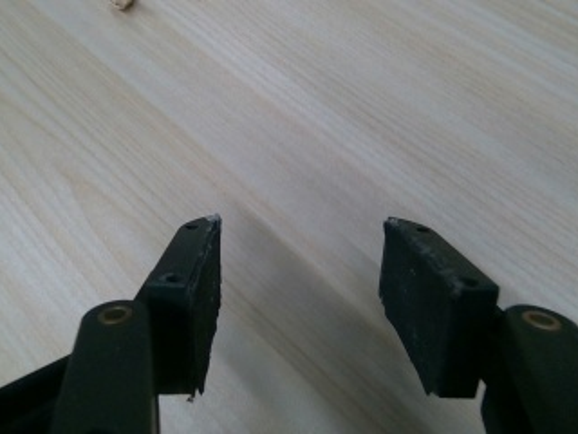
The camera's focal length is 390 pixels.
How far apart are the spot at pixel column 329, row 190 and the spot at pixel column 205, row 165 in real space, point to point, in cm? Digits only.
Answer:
4.3
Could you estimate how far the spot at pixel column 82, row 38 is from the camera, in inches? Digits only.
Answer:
5.9
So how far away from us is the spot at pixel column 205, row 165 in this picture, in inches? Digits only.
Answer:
5.2
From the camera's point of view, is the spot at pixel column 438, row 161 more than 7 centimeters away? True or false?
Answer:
true
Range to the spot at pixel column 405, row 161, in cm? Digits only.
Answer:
13.0
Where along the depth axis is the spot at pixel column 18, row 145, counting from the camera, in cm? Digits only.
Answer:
13.9
